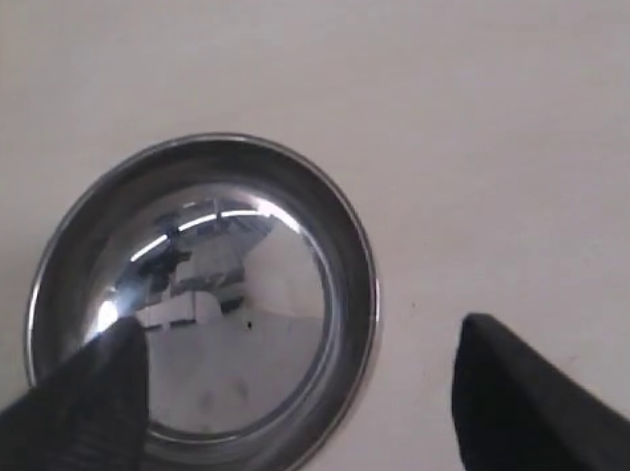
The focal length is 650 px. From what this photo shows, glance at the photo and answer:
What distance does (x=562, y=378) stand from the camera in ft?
0.317

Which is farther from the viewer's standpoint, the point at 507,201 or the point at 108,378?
the point at 507,201

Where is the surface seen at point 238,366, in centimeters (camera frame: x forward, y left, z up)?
(30.0, 3.4, -5.9)

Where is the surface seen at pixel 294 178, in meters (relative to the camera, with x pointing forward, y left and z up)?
(0.249, 0.008, 0.022)

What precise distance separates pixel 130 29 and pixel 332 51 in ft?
0.415

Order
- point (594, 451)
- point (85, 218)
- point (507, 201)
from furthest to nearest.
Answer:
point (507, 201) > point (85, 218) > point (594, 451)

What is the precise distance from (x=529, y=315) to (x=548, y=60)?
12.1cm

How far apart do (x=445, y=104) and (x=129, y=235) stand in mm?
159

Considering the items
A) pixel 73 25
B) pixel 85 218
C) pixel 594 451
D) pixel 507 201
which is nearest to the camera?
pixel 594 451

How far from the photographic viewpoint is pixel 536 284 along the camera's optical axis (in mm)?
278

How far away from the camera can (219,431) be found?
0.293 metres

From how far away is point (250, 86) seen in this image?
1.127 ft

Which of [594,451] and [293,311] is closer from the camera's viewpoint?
[594,451]

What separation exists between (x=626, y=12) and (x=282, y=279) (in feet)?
0.666

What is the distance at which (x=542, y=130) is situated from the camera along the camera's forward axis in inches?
11.67

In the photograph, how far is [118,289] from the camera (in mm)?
267

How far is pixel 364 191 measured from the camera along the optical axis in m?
0.309

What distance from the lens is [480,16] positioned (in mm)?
322

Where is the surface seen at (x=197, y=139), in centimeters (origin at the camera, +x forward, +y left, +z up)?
(26.1, 4.7, 3.9)

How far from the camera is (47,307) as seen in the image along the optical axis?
0.827 ft

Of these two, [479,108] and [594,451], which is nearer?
[594,451]

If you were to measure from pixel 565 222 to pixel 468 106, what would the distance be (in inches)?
2.75

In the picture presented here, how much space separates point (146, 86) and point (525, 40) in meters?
0.202
